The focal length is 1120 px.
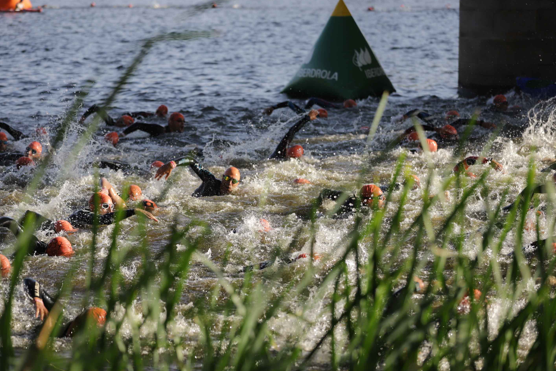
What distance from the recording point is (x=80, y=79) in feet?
102

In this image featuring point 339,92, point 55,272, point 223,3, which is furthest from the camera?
point 339,92

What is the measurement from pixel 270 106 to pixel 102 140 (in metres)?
5.57

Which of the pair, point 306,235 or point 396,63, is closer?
point 306,235

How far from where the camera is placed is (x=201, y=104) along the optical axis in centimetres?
2665

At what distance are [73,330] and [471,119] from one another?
3689 mm

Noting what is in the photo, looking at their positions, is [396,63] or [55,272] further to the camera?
[396,63]

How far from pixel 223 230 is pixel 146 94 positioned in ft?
62.9

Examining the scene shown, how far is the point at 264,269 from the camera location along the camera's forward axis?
7.86 meters

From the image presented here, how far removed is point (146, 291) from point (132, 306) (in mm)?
3968

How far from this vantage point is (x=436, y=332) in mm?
3892

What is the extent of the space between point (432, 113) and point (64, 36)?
32140 millimetres

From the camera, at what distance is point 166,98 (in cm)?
2888

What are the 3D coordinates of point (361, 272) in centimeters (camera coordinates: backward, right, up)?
(-863, 65, -67)

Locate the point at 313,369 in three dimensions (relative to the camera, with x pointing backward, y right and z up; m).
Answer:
(-5.58, 0.18, -0.92)

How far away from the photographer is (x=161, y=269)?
327 cm

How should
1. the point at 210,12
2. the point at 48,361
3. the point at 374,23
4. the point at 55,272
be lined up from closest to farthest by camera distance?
the point at 48,361, the point at 55,272, the point at 210,12, the point at 374,23

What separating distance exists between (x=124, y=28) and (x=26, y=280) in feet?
183

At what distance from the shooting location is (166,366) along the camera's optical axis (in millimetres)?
2974

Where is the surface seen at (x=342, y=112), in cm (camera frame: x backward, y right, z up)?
(-2431, 139, 159)

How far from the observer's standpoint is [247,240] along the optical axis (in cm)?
1031

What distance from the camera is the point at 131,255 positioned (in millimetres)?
3279

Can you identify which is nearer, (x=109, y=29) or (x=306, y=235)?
(x=306, y=235)
